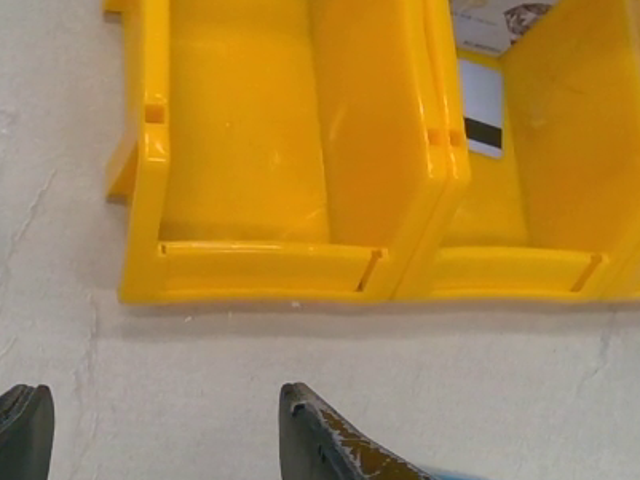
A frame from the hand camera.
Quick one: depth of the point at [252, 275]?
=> 276mm
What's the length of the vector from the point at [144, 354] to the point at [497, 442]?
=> 184mm
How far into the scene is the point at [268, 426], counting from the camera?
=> 299mm
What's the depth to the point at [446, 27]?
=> 296mm
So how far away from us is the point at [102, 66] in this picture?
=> 307mm
